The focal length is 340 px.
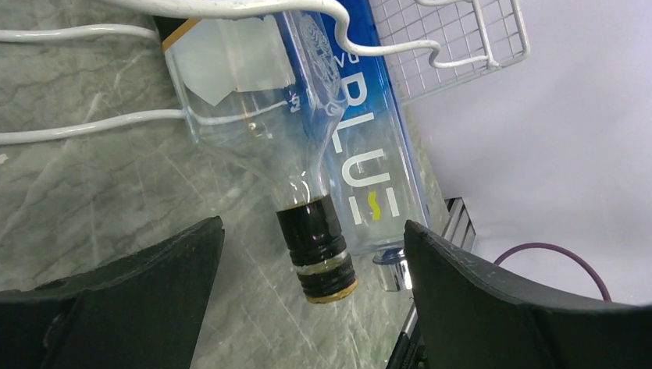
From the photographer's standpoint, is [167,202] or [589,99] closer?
[167,202]

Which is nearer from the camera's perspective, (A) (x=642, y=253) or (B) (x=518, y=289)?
(B) (x=518, y=289)

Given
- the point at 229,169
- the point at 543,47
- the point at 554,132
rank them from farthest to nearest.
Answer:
the point at 554,132, the point at 543,47, the point at 229,169

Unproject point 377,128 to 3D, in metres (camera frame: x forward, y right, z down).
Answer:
(0.211, 0.032, -0.035)

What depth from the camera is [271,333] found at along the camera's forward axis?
0.650 ft

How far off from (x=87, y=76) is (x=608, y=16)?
46.5 centimetres

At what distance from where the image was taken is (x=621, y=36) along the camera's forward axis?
35.0 cm

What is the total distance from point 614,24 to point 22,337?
496 mm

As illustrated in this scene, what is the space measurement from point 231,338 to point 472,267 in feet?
0.455

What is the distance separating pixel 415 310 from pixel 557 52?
33.1 cm

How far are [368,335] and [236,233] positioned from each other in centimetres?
15.0

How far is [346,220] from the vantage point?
8.76 inches

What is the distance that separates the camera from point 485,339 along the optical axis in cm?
7.2

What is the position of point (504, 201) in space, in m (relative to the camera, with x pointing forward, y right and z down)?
(0.493, 0.264, 0.025)

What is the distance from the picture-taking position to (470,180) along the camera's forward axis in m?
0.503

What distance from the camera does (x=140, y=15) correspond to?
172mm

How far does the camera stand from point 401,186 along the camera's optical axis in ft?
0.700

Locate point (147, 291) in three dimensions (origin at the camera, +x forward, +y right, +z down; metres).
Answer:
(0.086, -0.046, 0.028)

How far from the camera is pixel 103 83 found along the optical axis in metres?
0.153

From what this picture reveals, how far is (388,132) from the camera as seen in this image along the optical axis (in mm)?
211

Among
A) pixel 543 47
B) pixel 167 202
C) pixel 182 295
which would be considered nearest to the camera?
pixel 182 295

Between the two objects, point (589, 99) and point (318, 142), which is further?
point (589, 99)

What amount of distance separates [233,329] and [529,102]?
426 millimetres
